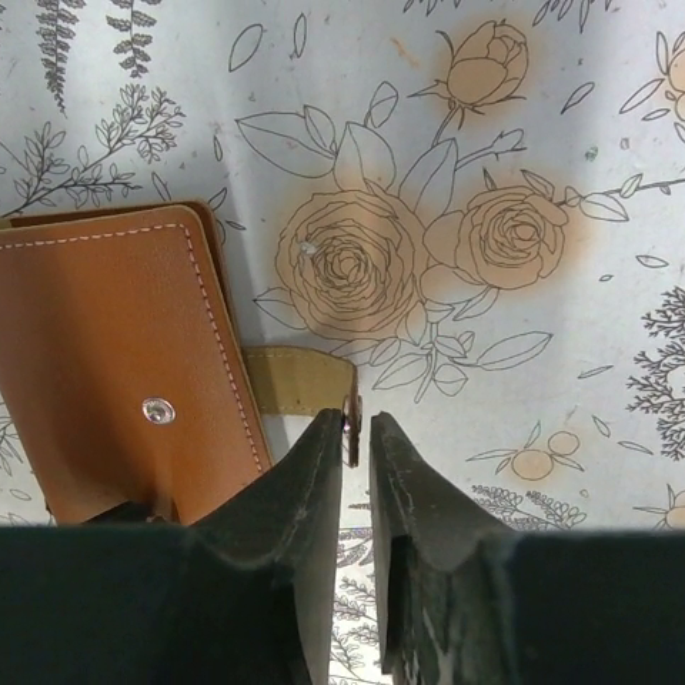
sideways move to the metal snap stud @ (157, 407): Left 2 inches.
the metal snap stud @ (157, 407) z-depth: 6 inches.
